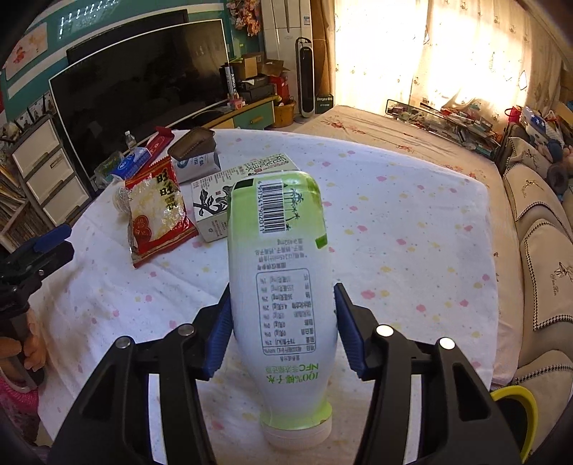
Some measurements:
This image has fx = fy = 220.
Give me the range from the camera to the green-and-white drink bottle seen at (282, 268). The camera sees the green-and-white drink bottle seen at (282, 268) at a depth of 9.6 centimetres.
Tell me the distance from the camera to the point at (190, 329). In this image, the depth of the point at (190, 329) is roughly 7.3 centimetres.
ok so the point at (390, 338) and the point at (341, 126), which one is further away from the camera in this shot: Of the two, the point at (390, 338) and the point at (341, 126), the farther is the point at (341, 126).
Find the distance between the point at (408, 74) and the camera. The point at (408, 74) is at a depth of 167.4 centimetres.
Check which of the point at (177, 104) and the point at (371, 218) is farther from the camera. Of the point at (177, 104) and the point at (371, 218), the camera is farther from the point at (177, 104).
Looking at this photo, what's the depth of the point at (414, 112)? By my estimate, the point at (414, 112) is 175.0 centimetres from the camera.
